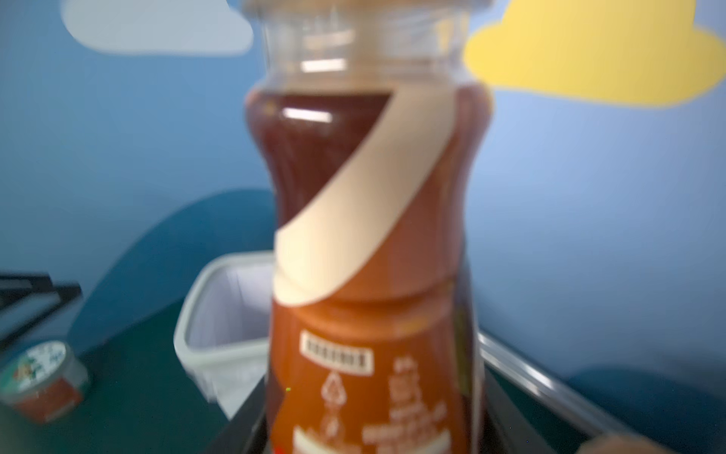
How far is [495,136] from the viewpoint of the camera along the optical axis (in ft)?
1.20

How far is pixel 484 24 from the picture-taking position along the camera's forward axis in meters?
0.33

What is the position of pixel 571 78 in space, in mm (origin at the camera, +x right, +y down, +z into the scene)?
(236, -142, 289)

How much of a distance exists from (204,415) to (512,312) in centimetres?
56.6

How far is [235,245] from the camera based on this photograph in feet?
2.38

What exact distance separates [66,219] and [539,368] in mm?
877

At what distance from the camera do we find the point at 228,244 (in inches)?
27.99

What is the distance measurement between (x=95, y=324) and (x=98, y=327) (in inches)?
0.48

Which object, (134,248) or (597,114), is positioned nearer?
(597,114)

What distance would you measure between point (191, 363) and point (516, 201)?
0.45 metres

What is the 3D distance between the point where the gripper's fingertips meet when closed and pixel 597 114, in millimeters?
360

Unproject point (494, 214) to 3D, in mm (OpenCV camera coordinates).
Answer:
(209, 3, 409)

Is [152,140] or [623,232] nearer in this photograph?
[623,232]

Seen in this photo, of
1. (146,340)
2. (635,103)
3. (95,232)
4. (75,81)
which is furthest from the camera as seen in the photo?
(146,340)

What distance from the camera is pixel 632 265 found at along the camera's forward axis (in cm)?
31.3

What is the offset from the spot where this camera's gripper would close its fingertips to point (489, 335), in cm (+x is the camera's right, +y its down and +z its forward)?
(25.0, 17.7, 40.9)

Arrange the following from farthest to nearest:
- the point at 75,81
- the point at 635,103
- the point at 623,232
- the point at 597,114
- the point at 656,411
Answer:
the point at 75,81, the point at 656,411, the point at 623,232, the point at 597,114, the point at 635,103

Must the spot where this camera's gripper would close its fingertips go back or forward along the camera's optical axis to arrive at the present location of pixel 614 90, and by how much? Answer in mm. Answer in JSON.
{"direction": "forward", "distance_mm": 175}

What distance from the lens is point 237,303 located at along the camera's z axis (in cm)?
36.9

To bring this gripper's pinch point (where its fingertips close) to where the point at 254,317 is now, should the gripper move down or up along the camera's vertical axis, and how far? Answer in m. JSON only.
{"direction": "down", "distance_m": 0.102}

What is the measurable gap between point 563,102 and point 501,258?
0.23m

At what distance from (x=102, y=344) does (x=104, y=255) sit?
186 mm

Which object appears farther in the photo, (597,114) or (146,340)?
(146,340)

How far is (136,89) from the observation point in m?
0.47

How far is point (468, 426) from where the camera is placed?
6.0 centimetres

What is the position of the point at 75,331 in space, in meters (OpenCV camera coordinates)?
(-0.589, 0.230, 0.520)

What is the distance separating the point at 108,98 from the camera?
448 millimetres
